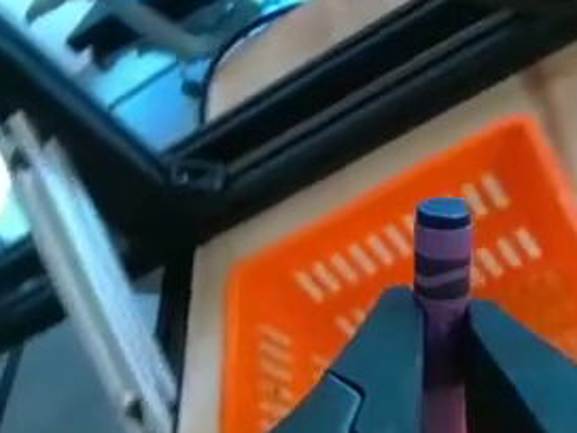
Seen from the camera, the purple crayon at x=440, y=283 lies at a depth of 9.5cm.
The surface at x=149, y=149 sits 34.8cm from the camera.
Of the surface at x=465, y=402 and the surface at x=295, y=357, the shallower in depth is the surface at x=465, y=402.
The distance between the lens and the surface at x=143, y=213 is 34.6cm.
